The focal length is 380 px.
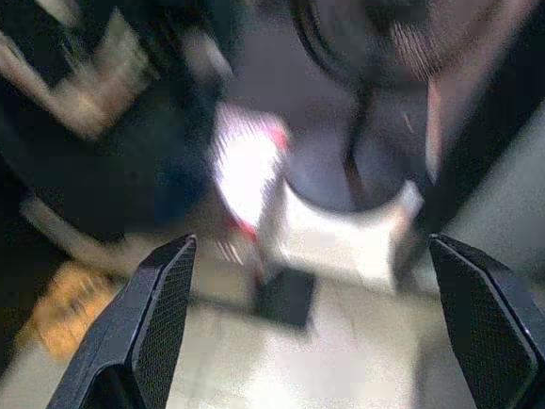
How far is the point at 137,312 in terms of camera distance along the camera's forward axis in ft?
0.255

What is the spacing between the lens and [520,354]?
0.071 meters

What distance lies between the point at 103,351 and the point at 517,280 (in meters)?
0.087

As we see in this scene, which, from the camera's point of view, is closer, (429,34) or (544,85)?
(544,85)

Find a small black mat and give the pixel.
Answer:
(288,296)

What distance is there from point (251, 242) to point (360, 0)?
1.364 ft

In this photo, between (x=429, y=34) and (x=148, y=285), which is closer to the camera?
(x=148, y=285)

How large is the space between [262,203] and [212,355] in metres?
0.306

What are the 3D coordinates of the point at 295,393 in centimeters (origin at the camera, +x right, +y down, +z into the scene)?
(3.9, 33.2, 67.6)

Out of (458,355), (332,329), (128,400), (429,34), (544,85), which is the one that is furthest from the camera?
(332,329)

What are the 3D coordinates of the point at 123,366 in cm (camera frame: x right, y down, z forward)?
(-2.6, 2.9, 6.8)

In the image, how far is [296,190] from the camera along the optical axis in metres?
0.865

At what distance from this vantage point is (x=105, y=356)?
69 millimetres

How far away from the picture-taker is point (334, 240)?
80.6cm

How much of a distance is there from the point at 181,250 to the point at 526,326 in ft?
0.263

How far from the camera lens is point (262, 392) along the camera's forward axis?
67.5 centimetres

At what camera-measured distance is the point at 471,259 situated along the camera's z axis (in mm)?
94

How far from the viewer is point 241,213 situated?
603 mm
